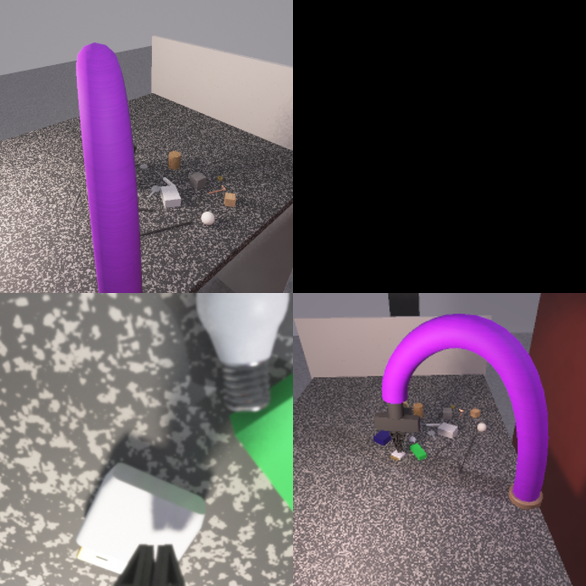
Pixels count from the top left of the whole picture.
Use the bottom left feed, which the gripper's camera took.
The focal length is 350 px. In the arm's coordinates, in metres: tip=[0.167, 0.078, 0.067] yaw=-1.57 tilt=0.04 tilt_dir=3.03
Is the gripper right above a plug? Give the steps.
Plug: pixel (137, 517)
Going straight down, the gripper lands at: (158, 539)
Error right in the picture ≈ -0.007 m
Error up in the picture ≈ 0.010 m
Picture right, in the arm's axes = (cos(yaw), sin(yaw)) = (cos(-1.57), sin(-1.57)) = (0.001, -1.000)
Picture up, in the arm's axes = (-sin(yaw), cos(yaw)) = (1.000, 0.001)
Move = error right × picture right + error up × picture up = -0.007 × (0.001, -1.000) + 0.010 × (1.000, 0.001) = (0.010, 0.007) m
New position = tip + move = (0.167, 0.078) + (0.010, 0.007) = (0.177, 0.085) m
Length of the move = √(0.010² + 0.007²) = 0.012 m
Lined up (within 0.02 m)? 0.012 < 0.02, so yes
